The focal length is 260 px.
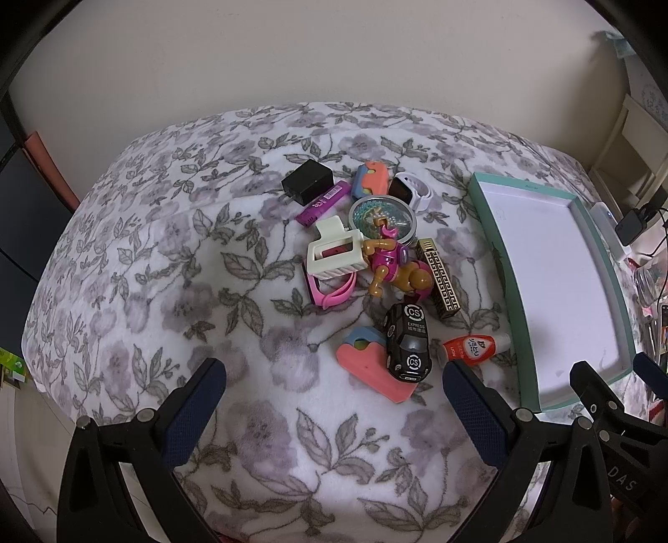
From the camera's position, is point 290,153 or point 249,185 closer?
point 249,185

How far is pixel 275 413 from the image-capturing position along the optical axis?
198mm

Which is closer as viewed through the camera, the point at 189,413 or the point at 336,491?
the point at 189,413

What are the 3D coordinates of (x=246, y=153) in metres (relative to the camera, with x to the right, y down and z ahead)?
(-0.145, -0.222, 0.369)

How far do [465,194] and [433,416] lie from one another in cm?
27.6

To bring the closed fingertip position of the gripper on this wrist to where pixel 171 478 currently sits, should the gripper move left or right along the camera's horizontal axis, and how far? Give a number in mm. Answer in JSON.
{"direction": "left", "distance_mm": 40}

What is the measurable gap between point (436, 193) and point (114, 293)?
0.464 metres

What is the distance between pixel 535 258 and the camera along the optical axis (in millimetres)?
246

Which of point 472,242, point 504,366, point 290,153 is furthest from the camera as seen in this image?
point 290,153

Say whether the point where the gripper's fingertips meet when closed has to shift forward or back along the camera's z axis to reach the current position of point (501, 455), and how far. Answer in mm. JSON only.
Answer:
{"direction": "back", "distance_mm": 76}

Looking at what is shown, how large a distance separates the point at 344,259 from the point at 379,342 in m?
0.074

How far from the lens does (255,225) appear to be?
0.292 meters

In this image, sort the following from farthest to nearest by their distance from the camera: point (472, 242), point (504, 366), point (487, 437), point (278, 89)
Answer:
point (278, 89)
point (472, 242)
point (504, 366)
point (487, 437)

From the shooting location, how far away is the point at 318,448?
0.600 feet

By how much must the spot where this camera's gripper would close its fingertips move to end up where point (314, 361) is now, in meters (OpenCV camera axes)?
(-0.016, 0.031, 0.087)

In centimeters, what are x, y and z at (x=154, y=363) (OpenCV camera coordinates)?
(-19.4, 8.2, 22.1)

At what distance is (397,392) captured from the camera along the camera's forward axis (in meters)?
0.182

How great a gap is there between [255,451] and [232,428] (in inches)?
1.15

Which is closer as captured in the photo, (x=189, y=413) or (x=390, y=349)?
(x=189, y=413)

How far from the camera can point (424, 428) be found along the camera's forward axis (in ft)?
0.604

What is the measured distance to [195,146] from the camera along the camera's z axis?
40.8cm

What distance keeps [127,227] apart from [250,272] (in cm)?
28.2

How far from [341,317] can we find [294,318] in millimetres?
44

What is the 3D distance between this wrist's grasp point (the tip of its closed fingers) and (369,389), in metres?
0.095

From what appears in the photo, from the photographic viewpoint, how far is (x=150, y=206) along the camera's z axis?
33.8 cm

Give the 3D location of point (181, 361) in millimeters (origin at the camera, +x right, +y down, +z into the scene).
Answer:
(-155, 75, 222)

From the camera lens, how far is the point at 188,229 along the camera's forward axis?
0.296m
